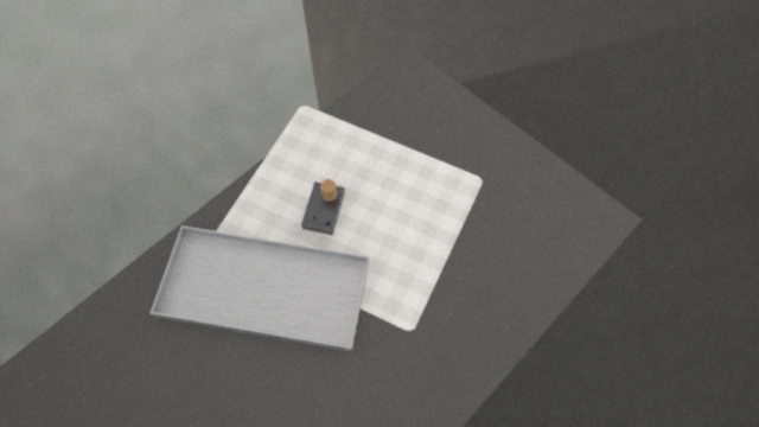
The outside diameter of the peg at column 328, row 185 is 2.5 cm.
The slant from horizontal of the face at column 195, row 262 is 0°.
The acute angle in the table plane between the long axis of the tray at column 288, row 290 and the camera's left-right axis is 10°.
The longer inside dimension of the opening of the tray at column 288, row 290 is 31.3 cm.
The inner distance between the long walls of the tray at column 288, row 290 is 14.6 cm.
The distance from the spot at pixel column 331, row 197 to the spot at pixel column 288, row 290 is 17.0 cm.
